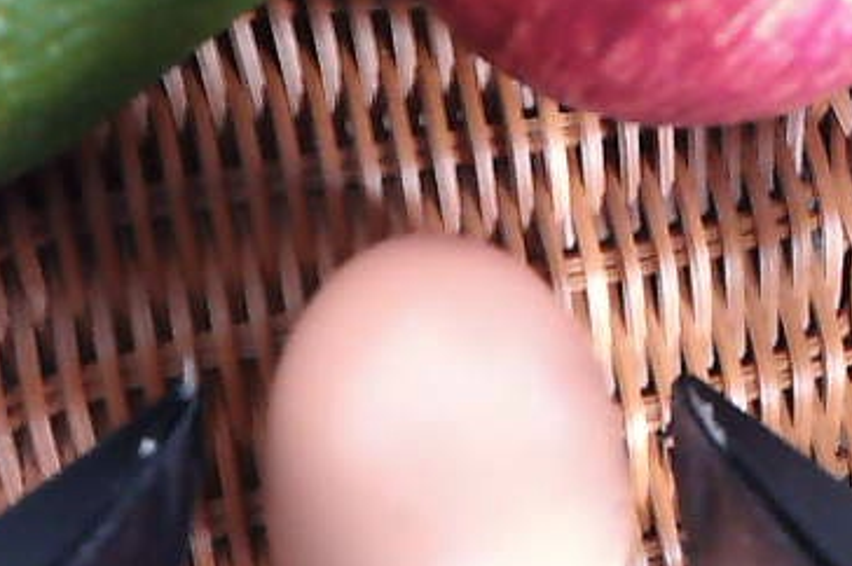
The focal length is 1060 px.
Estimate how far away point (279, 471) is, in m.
0.12
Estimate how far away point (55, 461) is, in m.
0.14
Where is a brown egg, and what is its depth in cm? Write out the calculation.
Pixel: (448, 452)
Edge pixels: (265, 478), (626, 478)
Size in the image = 626 - 265 = 361 px
Actual size ≈ 4.2 cm
Distance from the camera = focal length * actual size / size in the image = 1060 * 4.2 / 361 = 12.3 cm
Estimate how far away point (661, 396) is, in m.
0.15
